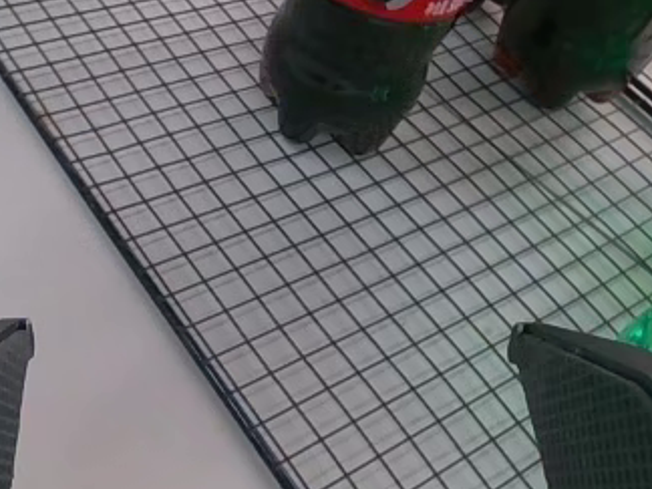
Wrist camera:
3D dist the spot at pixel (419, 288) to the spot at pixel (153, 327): 9.8 centimetres
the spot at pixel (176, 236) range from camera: 26.9 centimetres
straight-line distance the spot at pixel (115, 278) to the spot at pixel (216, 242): 4.0 centimetres
